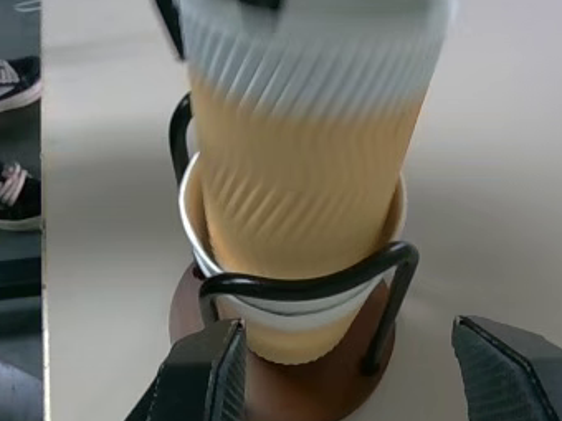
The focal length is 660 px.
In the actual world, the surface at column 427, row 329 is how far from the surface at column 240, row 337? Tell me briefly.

Around 233 millimetres.

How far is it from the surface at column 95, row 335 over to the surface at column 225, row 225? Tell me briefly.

They're about 144 millimetres apart.

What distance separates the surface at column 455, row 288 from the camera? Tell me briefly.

323 millimetres or so.

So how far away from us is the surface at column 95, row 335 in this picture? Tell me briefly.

The surface at column 95, row 335 sits about 309 millimetres away.

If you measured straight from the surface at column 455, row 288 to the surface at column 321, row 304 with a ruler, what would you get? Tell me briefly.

They're about 139 millimetres apart.

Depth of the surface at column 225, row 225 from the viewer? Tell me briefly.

It's 198 millimetres away.

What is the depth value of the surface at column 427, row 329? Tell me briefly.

I'd say 311 millimetres.

